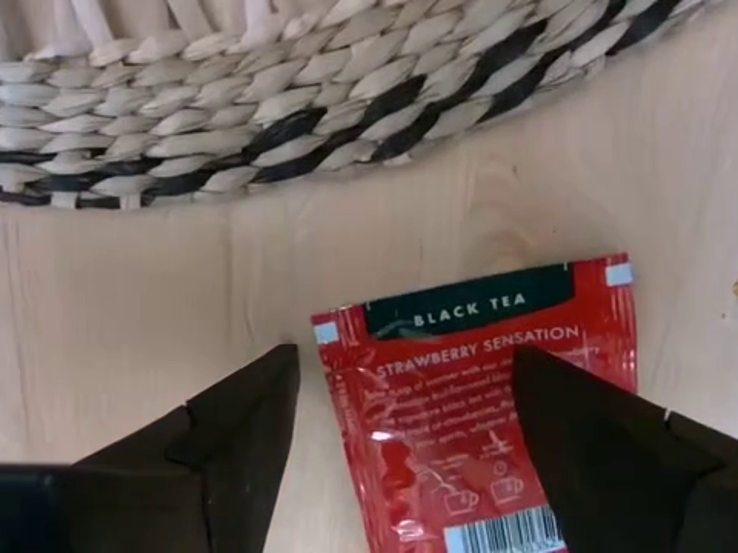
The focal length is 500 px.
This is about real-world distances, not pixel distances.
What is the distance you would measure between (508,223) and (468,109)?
0.082 feet

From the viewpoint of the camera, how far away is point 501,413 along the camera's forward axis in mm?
110

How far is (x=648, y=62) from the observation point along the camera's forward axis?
0.324 ft

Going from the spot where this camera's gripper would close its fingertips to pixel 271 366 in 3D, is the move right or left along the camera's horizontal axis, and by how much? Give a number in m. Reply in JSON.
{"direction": "left", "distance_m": 0.023}

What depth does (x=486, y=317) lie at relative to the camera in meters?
0.106

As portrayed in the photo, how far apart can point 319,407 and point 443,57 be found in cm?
7.8

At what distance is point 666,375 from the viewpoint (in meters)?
0.118

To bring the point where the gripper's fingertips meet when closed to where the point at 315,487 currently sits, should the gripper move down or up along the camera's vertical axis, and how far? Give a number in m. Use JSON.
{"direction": "down", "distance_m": 0.031}

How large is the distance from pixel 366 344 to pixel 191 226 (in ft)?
0.145

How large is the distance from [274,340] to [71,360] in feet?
0.151

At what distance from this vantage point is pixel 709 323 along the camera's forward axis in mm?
115

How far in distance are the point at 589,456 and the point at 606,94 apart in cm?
6.9

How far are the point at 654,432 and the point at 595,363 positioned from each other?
44mm

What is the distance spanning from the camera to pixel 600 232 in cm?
10.8

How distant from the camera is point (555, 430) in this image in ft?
0.269

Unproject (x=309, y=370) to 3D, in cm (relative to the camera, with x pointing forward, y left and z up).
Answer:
(11.2, 1.4, -2.1)

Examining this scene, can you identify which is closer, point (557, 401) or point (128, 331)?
point (557, 401)

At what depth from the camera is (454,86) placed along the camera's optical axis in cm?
9.6

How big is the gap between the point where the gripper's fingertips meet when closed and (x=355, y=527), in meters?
0.046

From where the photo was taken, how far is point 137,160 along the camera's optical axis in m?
0.096

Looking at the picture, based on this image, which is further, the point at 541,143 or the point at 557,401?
the point at 541,143

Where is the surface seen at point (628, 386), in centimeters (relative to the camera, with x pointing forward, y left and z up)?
(11.2, -5.7, -2.4)

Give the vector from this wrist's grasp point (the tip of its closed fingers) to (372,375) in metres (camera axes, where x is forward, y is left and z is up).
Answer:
(-0.003, 0.004, -0.001)

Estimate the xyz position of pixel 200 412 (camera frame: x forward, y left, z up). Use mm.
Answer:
(71, 25, -20)
